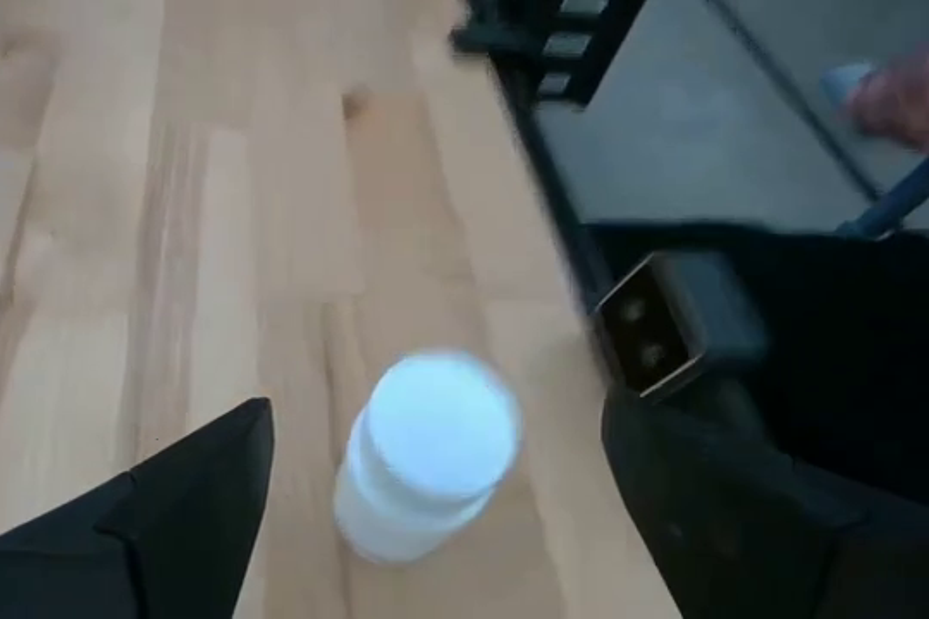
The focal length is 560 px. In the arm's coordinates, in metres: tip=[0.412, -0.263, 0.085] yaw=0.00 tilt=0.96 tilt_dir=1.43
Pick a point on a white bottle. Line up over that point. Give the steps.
White bottle: pixel (434, 444)
Going straight down, the gripper lands at: (421, 434)
Offset right in the image ≈ 0.003 m
Offset up in the image ≈ -0.002 m
Image right, in the arm's axes = (cos(yaw), sin(yaw)) = (cos(0.00), sin(0.00)) = (1.000, 0.000)
Image up, in the arm's axes = (-sin(yaw), cos(yaw)) = (0.000, 1.000)
Move = offset right × image right + offset up × image up = 0.003 × (1.000, 0.000) + (-0.002) × (0.000, 1.000) = (0.003, -0.002) m
Goal = tip + move = (0.412, -0.263) + (0.003, -0.002) = (0.415, -0.265) m
Length of the move = √(0.003² + (-0.002)²) = 0.004 m
Lined up already (within 0.02 m)? 0.004 < 0.02, so yes
